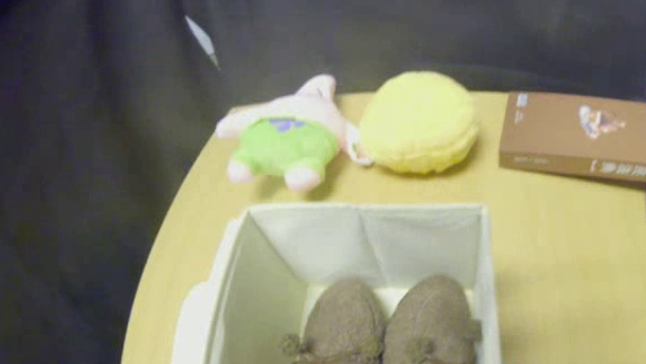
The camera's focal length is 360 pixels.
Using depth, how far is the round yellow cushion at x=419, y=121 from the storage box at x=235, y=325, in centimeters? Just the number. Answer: 34.2
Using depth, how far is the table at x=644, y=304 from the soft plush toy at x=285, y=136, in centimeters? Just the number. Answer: 52.0
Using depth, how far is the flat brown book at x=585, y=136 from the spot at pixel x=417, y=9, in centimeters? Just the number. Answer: 48.7
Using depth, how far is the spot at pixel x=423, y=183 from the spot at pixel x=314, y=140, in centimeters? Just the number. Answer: 16.3
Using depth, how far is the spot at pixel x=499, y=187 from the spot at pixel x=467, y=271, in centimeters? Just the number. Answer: 21.1
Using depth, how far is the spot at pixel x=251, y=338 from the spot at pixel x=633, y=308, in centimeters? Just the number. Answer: 40.1
